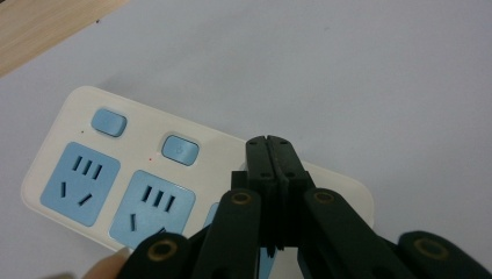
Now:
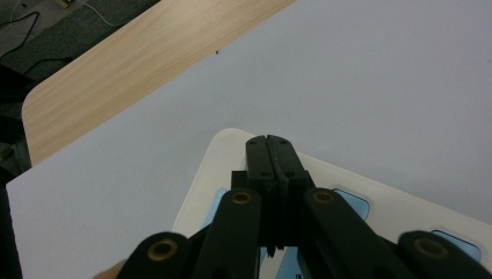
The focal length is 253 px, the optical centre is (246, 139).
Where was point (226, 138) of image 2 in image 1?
[80, 95]
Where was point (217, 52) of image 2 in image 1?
[98, 22]
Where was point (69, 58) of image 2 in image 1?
out of view
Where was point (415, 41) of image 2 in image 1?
[273, 11]
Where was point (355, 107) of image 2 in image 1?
[219, 70]
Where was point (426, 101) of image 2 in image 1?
[278, 63]
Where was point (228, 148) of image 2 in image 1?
[81, 104]
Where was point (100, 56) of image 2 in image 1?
out of view
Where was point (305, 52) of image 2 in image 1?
[179, 21]
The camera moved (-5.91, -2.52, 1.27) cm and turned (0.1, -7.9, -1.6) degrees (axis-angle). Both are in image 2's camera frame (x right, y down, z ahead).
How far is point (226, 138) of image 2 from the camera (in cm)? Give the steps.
Same point in image 1: (80, 95)
Lens distortion: small
Without the rotation = (80, 95) rotated by (-0.1, 7.9, 1.6) degrees = (127, 95)
Disparity in x = 127 - 226 = -99 px
Pixels from centre = 127 - 246 = -119 px
Depth = (focal length * move right - pixels from centre * move ahead) / disparity = (253 * (-5.91) - (-119) * 1.27) / (-99) = (-1495.23 - (-151.13)) / (-99) = -1344.1 / (-99) = 13.6 cm
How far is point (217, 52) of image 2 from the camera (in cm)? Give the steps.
Same point in image 1: (98, 22)
Lens distortion: small
Without the rotation = (98, 22) rotated by (-0.1, 7.9, 1.6) degrees = (145, 27)
Disparity in x = 145 - 217 = -72 px
Pixels from centre = 145 - 246 = -101 px
Depth = (focal length * move right - pixels from centre * move ahead) / disparity = (253 * (-5.91) - (-101) * 1.27) / (-72) = (-1495.23 - (-128.27)) / (-72) = -1366.96 / (-72) = 19.0 cm
